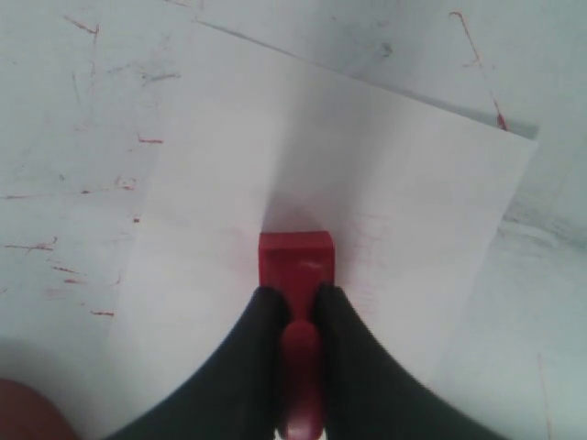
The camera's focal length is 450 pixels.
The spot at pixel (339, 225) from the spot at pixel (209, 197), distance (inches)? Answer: About 1.6 in.
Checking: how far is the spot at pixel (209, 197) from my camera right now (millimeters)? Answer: The depth is 135 mm.
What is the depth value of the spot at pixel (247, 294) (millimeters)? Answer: 143 mm, roughly.
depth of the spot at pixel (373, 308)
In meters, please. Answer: The spot at pixel (373, 308) sits about 0.146 m away.
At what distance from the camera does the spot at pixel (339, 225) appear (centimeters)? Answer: The spot at pixel (339, 225) sits about 13.8 cm away.
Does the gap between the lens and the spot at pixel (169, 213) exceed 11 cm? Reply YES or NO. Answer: YES
